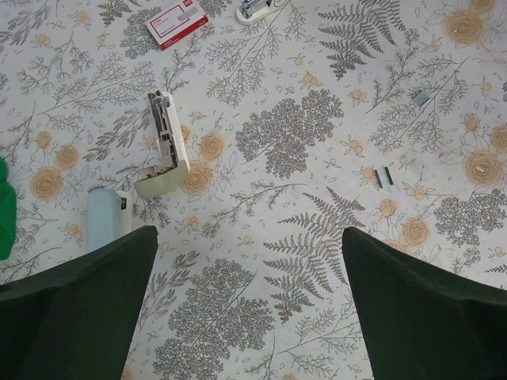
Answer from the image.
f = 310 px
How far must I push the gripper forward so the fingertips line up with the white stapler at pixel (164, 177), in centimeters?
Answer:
9 cm
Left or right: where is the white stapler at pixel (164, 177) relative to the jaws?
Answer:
left
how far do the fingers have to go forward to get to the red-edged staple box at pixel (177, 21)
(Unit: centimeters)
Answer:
32 cm
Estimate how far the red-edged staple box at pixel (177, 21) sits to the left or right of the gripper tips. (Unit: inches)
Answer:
4 in to the left
